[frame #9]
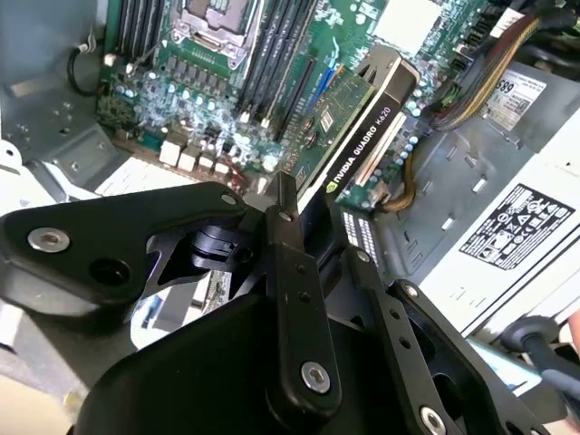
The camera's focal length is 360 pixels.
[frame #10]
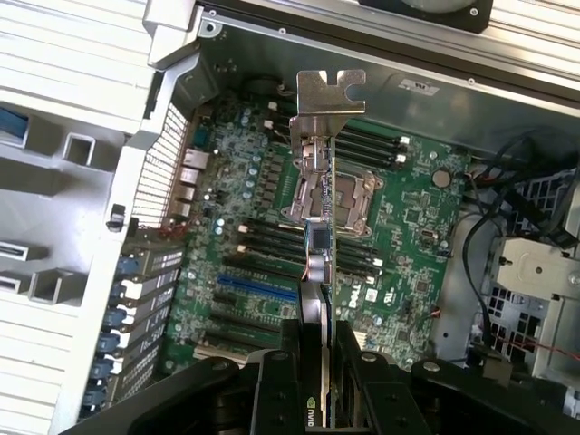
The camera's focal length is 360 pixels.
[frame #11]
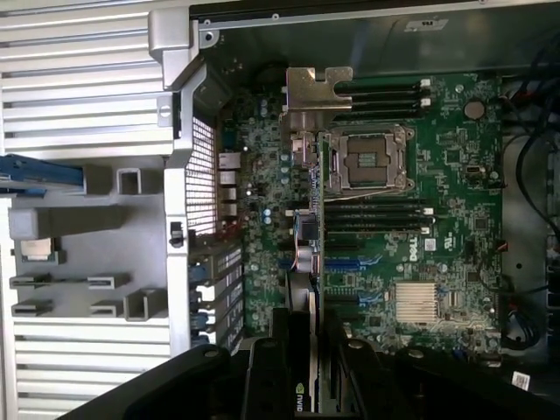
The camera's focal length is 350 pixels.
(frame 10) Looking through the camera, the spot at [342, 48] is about 0.247 m away.
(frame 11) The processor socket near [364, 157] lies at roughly 0.380 m from the camera.
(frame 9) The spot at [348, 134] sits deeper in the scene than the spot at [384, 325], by 0.048 m.
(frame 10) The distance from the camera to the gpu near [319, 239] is 0.153 m.
